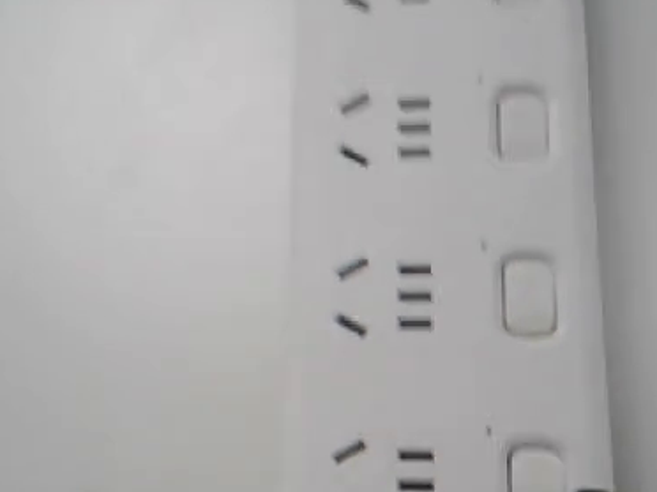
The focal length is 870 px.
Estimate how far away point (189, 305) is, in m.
0.227
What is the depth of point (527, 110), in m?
0.195
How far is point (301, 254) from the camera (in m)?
0.191
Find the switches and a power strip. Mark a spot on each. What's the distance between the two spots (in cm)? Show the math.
Switches: pixel (530, 295), depth ≈ 18.0 cm
Power strip: pixel (445, 401), depth ≈ 17.6 cm
Difference in the image plane ≈ 2.8 cm
Depth difference = 18.0 − 17.6 = 0.4 cm
Straight-line distance = √(difference in the image plane² + depth difference²) = √(2.8² + 0.4²) = 2.8 cm
